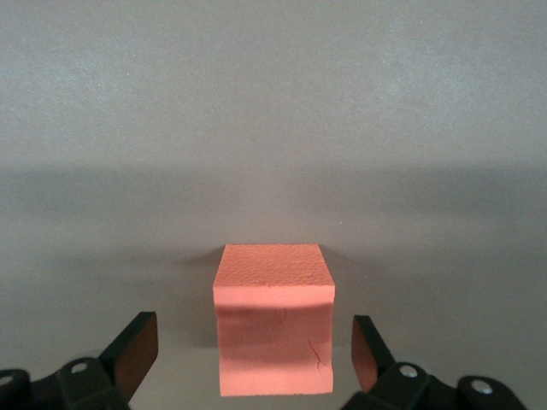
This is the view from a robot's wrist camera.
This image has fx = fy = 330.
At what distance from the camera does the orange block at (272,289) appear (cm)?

14.9 centimeters

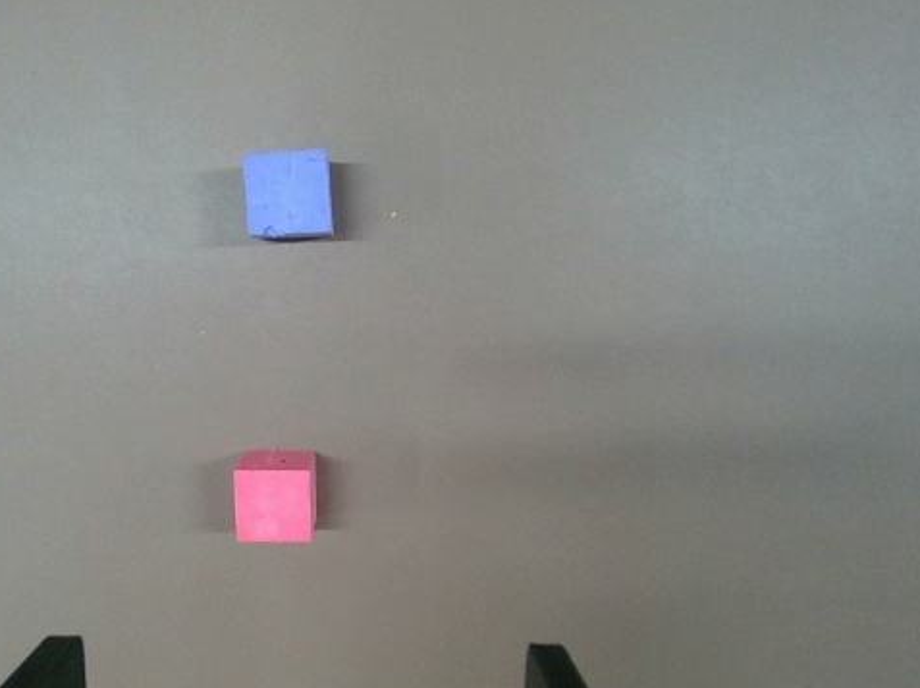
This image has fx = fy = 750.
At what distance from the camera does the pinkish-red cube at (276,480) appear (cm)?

58.3 centimeters

